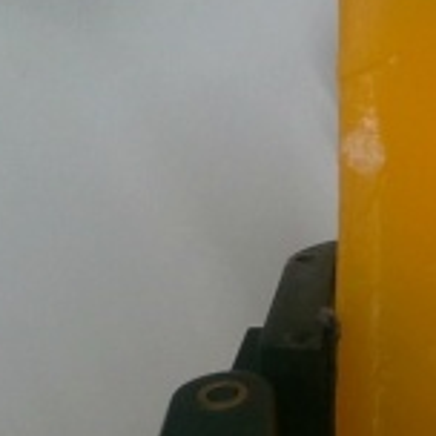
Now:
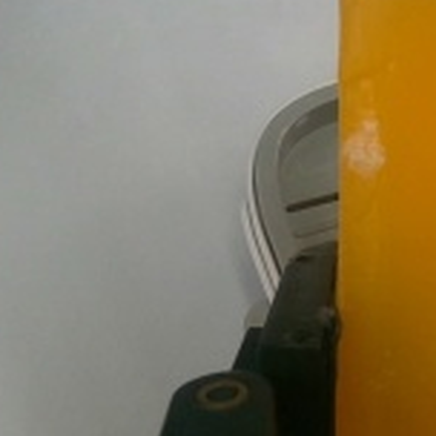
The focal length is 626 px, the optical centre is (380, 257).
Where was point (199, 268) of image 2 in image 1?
[314, 117]
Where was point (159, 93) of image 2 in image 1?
out of view
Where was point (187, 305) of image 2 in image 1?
[308, 147]
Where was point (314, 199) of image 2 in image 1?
hidden
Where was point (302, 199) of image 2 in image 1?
hidden
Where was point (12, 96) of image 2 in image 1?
out of view
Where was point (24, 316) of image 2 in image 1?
[165, 168]
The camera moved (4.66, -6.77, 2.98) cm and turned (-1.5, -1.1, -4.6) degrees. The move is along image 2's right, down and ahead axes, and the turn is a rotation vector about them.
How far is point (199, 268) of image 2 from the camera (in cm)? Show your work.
Same point in image 1: (314, 117)
Lens distortion: small
Without the rotation = (314, 117) rotated by (1.5, 1.1, 4.6) degrees = (338, 96)
Parallax in y = 96 - 268 = -172 px
Pixels from centre = 96 - 257 = -161 px
Depth = (focal length * move down - pixels from centre * move ahead) / parallax = (626 * (-6.77) - (-161) * 2.98) / (-172) = (-4238.02 - (-479.78)) / (-172) = -3758.24 / (-172) = 21.9 cm
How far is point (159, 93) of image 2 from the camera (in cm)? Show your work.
Same point in image 1: out of view, so can't triangulate
Estimated depth ~ 23.3 cm
